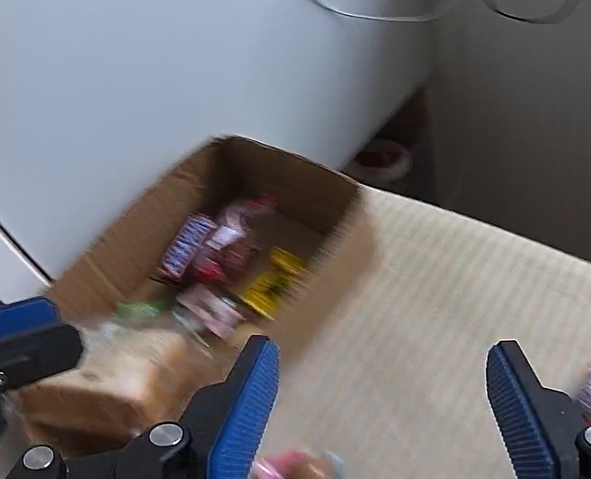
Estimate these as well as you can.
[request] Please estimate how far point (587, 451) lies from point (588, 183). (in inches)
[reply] Roughly 26.6in.
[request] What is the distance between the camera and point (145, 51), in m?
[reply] That's 0.333m.
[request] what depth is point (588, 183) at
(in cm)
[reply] 59.1cm or so.
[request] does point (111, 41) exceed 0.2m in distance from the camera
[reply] Yes
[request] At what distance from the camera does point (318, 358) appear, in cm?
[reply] Depth: 27.4cm.
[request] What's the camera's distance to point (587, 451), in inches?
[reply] About 2.4in from the camera.
